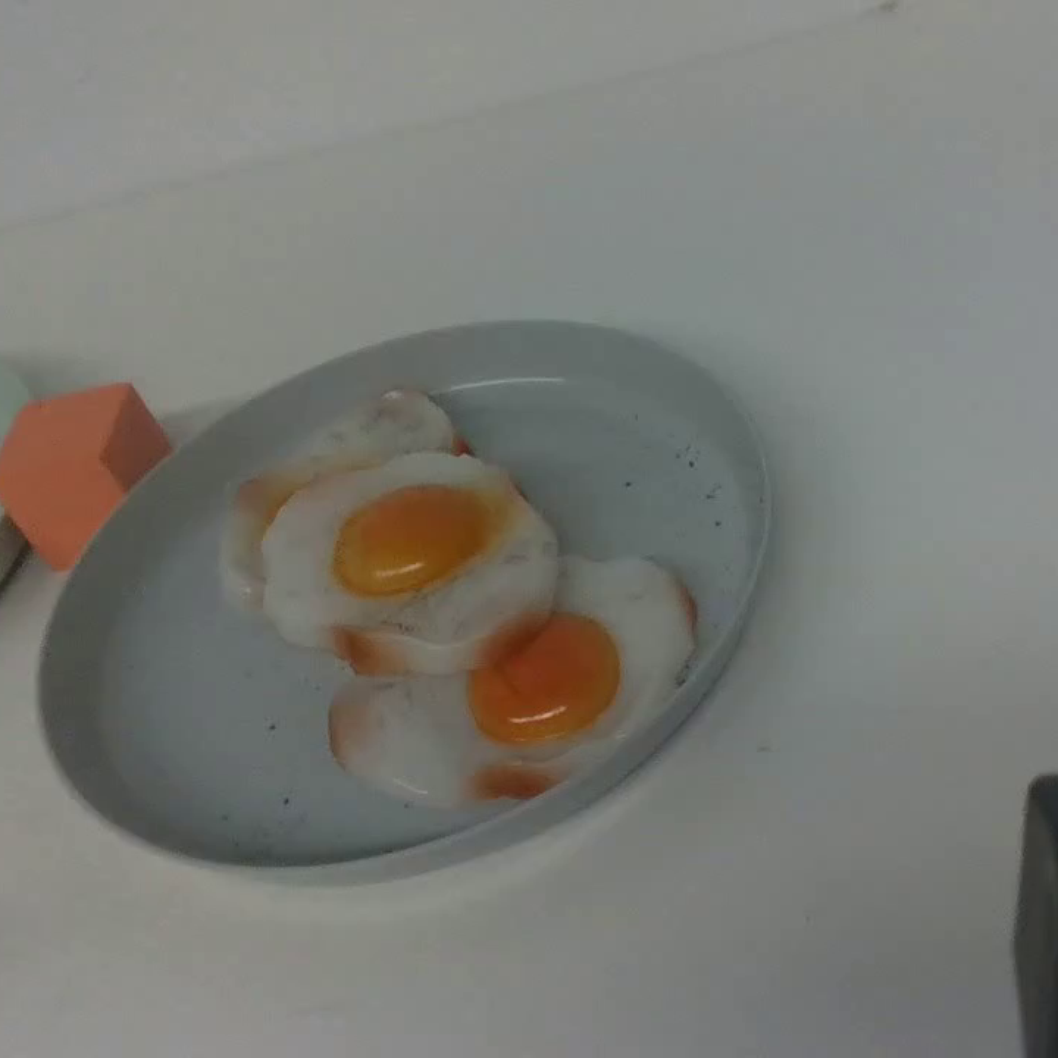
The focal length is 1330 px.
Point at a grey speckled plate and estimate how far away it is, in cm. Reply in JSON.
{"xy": [182, 695], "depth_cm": 33.9}
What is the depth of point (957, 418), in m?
0.360
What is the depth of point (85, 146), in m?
0.554
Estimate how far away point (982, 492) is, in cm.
33.8
